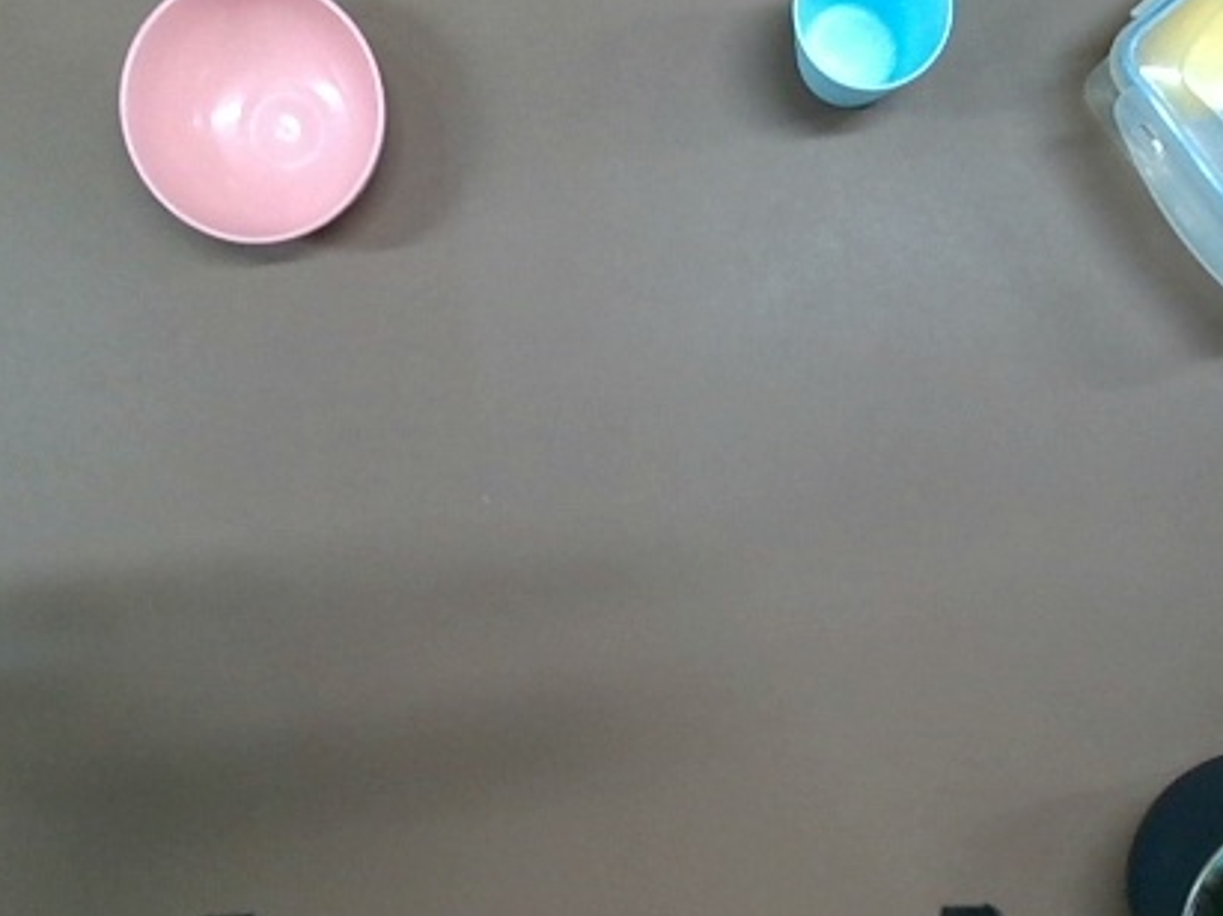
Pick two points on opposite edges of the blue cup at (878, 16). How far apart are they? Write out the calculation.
Physical span ≈ 8.2 cm
Opposite edges: (793, 16), (950, 16)
Span in pixels = 950 - 793 = 157 px
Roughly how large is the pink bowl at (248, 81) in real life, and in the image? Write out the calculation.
Physical span ≈ 13.2 cm
Opposite edges: (156, 10), (349, 203)
Span in pixels = √((349 - 156)² + (203 - 10)²) = 273 px
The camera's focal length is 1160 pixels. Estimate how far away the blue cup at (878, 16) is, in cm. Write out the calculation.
Distance from the camera = focal length · physical span / span in pixels = 1160 · 8.2 / 157 = 60.6 cm
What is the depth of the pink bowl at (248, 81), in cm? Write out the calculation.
Distance from the camera = focal length · physical span / span in pixels = 1160 · 13.2 / 273 = 56.1 cm
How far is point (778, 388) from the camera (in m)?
0.647
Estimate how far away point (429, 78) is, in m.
0.628
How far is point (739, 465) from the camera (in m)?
0.651
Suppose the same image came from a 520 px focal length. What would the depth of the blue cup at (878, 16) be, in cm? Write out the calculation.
Distance from the camera = focal length · physical span / span in pixels = 520 · 8.2 / 157 = 27.2 cm
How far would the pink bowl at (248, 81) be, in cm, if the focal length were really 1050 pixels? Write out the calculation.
Distance from the camera = focal length · physical span / span in pixels = 1050 · 13.2 / 273 = 50.8 cm
